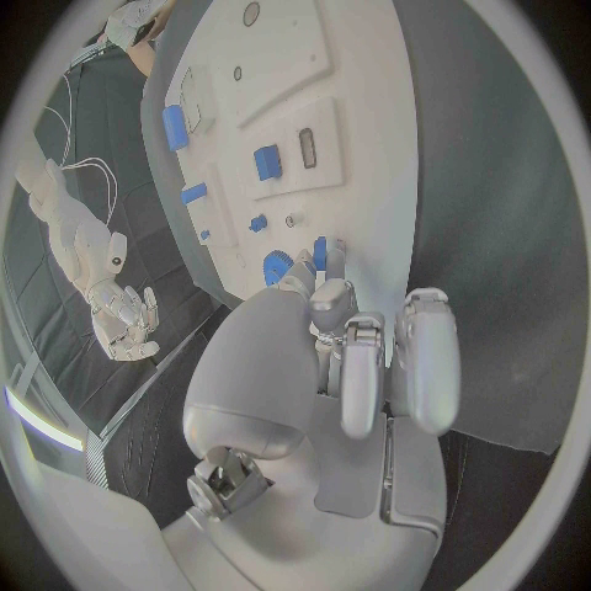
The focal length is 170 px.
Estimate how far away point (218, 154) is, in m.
0.175
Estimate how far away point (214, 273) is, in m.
0.415
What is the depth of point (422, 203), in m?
0.091
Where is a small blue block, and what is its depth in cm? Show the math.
Location: (267, 159)
Edges: (265, 147), (271, 177)
Apparent size = sqrt((271 - 265)^2 + (177 - 147)^2) = 31 px
Real size ≈ 2.2 cm
Depth = focal length * real size / apparent size = 170 * 2.2 / 31 = 12.1 cm
